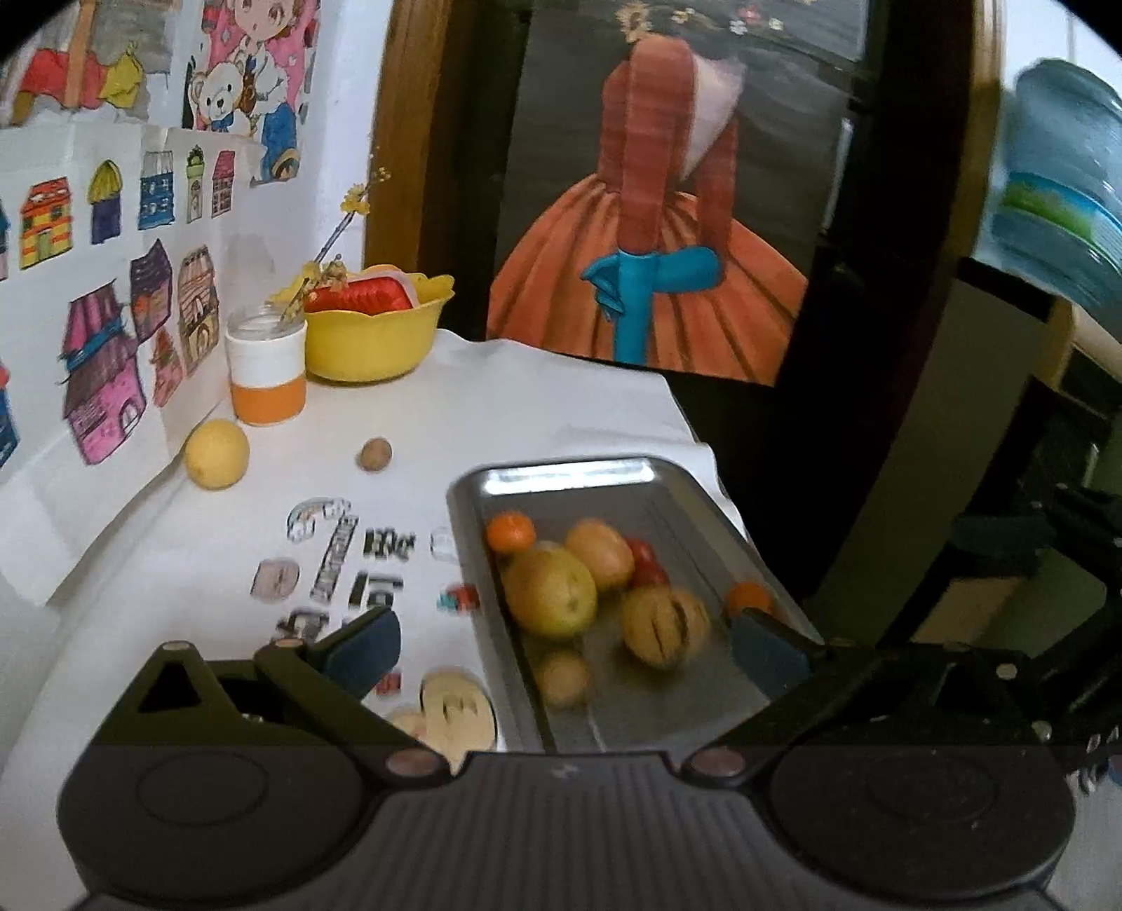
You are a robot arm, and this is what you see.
Seen in the photo, is the metal tray @ (640, 706) positioned left or right of the yellow fruit @ (216, 457)?
Right.
On screen, must the striped tan fruit @ (664, 621) move down or up to reach the yellow fruit @ (216, 457)?
Up.
Which direction, right or left, gets the striped tan fruit @ (664, 621) over to the yellow fruit @ (216, 457)?
Left.
At a 2 centimeters opening, is the striped tan fruit @ (664, 621) too wide for the gripper fingers?
Yep.
Which direction, right or left, would a robot push the yellow fruit @ (216, 457) to get it to the small orange @ (512, 532)?
Right.
With the metal tray @ (640, 706) as the reference, is the yellow fruit @ (216, 457) down or up on screen?
Up.
